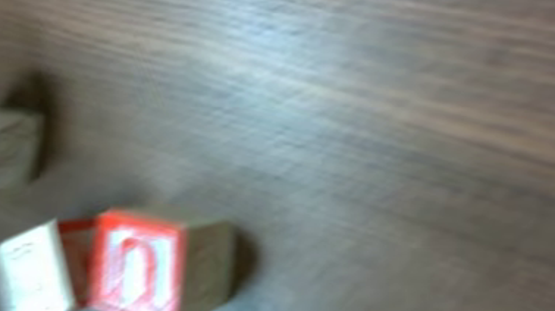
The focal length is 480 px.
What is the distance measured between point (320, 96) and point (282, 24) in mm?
26

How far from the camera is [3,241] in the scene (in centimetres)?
19.6

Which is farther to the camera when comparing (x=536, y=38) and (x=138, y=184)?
(x=138, y=184)

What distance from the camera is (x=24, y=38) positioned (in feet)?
0.634

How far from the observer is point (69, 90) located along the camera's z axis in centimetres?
18.2

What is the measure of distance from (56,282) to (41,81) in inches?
3.51

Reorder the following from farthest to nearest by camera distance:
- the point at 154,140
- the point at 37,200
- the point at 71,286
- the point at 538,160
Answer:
the point at 37,200, the point at 154,140, the point at 71,286, the point at 538,160

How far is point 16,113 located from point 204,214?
0.291 feet

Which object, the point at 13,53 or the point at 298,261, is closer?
the point at 298,261

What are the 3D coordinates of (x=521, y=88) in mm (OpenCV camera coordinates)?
(59, -16, 124)

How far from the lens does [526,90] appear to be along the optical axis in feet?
0.407

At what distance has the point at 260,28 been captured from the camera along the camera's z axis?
0.151 m

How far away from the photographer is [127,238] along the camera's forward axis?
13.1 centimetres

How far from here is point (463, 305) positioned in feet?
0.417

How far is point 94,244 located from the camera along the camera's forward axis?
0.157 m

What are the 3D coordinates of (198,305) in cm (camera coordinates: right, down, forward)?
(-2.3, 4.4, 13.5)

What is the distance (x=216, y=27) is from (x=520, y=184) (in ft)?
0.326

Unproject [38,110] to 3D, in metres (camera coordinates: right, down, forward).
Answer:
(-0.099, -0.019, 0.189)

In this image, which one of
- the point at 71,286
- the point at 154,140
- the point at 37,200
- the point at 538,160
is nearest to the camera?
the point at 538,160

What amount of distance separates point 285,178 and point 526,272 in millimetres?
67

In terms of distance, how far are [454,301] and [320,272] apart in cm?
3.6

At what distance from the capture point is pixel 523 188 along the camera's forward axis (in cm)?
12.3

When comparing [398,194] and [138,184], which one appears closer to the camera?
[398,194]
